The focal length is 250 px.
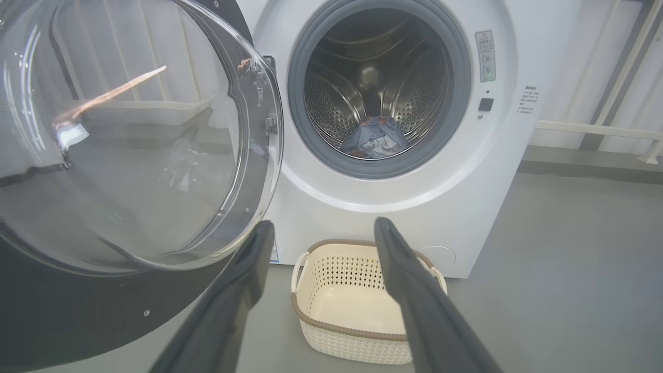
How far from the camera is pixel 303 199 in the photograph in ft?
1.814

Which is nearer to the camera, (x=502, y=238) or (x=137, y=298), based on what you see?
(x=137, y=298)

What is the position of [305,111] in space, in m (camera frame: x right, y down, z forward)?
(-0.049, -0.131, 0.486)

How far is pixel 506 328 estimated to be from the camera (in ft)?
1.766

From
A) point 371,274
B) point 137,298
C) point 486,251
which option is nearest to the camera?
point 137,298

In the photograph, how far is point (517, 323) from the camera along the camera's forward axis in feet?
1.796

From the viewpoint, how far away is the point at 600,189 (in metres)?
1.098

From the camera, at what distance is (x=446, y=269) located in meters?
0.614

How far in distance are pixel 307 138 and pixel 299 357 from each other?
0.432 metres

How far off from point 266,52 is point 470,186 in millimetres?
456

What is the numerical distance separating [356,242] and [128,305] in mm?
430

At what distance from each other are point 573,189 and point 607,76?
57.4 cm

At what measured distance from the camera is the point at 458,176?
0.499 meters

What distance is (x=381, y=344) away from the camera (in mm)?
397

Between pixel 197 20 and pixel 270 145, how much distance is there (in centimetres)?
16.1

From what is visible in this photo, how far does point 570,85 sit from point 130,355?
1850 millimetres

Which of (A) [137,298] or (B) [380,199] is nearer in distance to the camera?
(A) [137,298]

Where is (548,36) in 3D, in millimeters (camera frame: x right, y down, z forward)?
(328, -218, 364)

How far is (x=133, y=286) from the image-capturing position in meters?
0.249

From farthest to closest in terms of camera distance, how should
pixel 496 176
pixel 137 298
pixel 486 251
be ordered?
pixel 486 251 > pixel 496 176 > pixel 137 298

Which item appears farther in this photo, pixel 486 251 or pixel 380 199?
pixel 486 251

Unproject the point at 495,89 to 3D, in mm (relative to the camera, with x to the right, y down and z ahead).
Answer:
(280, -155, 423)

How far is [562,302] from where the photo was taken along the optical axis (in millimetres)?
594
